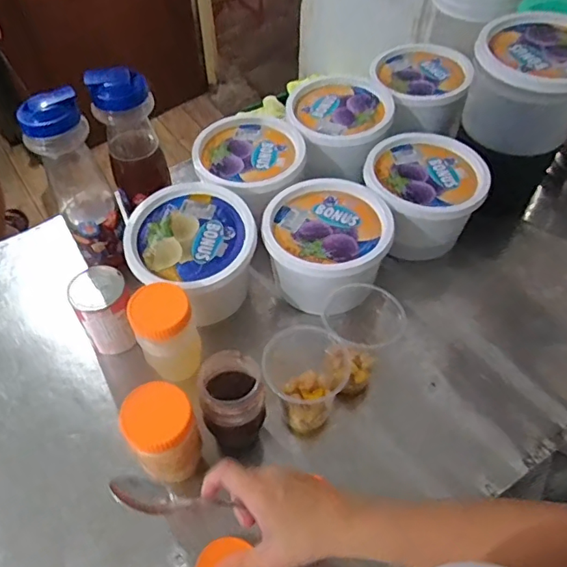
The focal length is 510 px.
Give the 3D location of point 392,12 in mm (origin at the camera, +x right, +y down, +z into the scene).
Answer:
(293, -735, 1520)

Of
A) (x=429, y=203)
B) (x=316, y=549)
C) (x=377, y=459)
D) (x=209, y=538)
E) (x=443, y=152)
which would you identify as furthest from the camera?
(x=443, y=152)

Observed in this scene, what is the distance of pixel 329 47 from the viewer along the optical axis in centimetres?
182.4

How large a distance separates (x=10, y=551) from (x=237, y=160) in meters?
0.619

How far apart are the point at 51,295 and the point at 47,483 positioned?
307mm

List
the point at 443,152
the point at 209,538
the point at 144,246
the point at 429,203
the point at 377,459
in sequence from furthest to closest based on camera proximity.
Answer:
the point at 443,152
the point at 429,203
the point at 144,246
the point at 377,459
the point at 209,538

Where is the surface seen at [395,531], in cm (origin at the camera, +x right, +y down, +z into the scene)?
(9.0, 20.2, 40.3)

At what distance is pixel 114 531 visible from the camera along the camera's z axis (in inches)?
21.79

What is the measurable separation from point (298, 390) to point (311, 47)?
5.239 ft

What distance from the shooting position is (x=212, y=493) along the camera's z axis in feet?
1.484

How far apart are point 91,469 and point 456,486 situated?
1.431 ft

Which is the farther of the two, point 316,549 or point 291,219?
point 291,219

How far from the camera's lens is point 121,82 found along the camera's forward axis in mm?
681

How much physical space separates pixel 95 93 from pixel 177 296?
294mm

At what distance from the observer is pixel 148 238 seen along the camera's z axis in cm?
70.0

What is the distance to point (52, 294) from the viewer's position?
2.583ft

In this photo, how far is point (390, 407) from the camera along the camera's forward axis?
0.651 meters

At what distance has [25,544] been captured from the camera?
546 millimetres

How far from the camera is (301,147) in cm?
84.8

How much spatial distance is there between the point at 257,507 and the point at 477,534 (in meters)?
0.175

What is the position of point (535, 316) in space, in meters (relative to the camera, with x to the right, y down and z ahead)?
(0.407, 0.059, 0.861)

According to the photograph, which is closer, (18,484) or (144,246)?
(18,484)

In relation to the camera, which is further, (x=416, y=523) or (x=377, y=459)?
(x=377, y=459)
